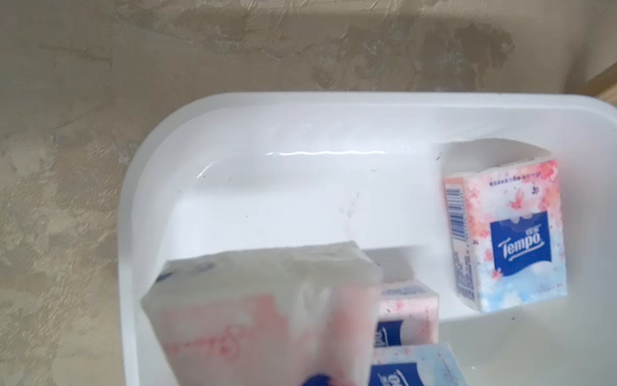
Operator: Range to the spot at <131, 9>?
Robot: 18.8cm
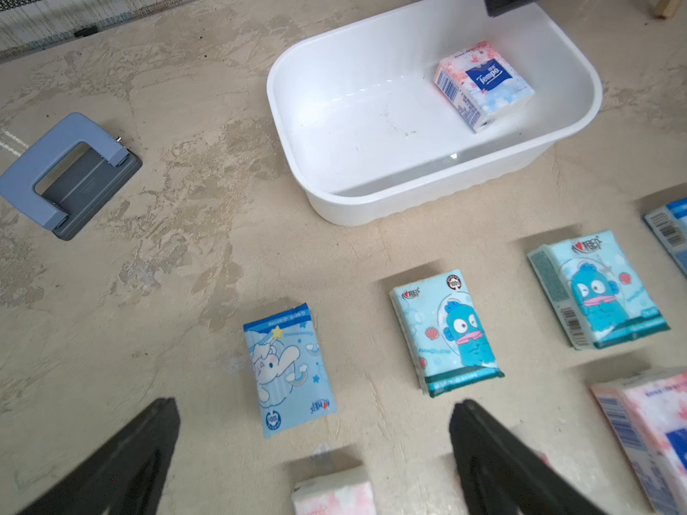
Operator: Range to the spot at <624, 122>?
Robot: 29.5cm
